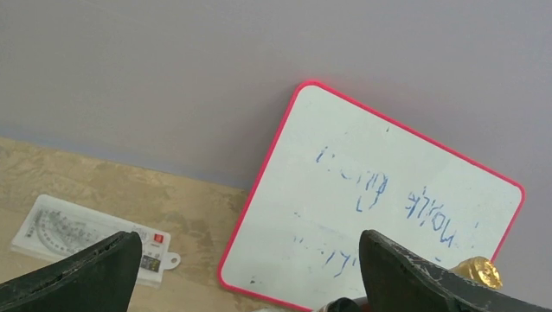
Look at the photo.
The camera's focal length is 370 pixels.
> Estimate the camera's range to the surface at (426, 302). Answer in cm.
8.5
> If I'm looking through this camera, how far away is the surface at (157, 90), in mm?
470
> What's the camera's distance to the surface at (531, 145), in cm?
65.2
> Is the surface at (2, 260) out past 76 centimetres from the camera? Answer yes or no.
No
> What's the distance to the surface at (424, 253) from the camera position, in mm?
561
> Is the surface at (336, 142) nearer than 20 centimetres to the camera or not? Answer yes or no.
No
